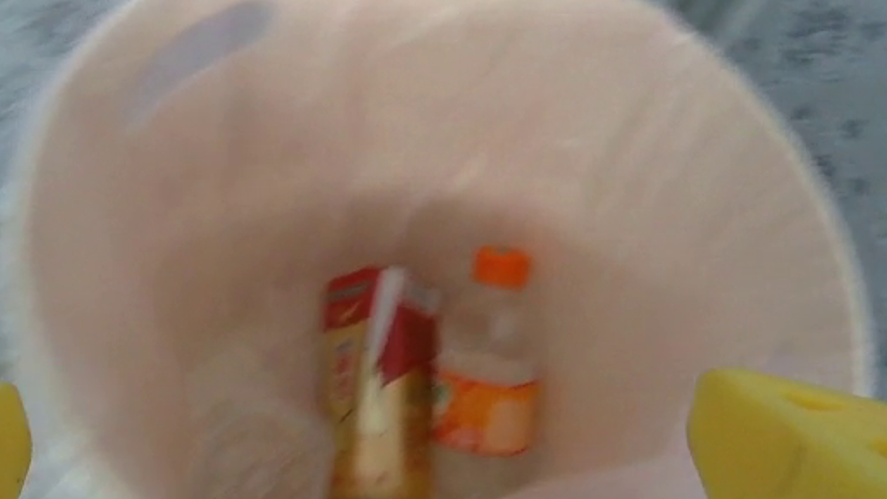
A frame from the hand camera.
Prompt: If the gripper has to get closer to the orange label located at column 480, row 418, which way should it move vertically in the image, down or up?
(A) down
(B) up
Response: (A) down

Prompt: right or left: the orange label located at column 480, row 418 position relative to gripper in the photo?
(A) right
(B) left
Response: (A) right

Prompt: camera frame: the location of the orange cap located at column 499, row 265 relative to the orange label located at column 480, row 418, as left/right, up/down, forward/back distances?
(A) 1.4 cm right, then 8.3 cm up, then 1.9 cm forward
(B) 1.4 cm right, then 8.3 cm down, then 1.9 cm forward
Response: (A) 1.4 cm right, then 8.3 cm up, then 1.9 cm forward

Prompt: If the goal is clearance from the orange-capped bottle located at column 489, row 385, is the correct sideways move for the gripper right or left?
(A) left
(B) right
Response: (A) left

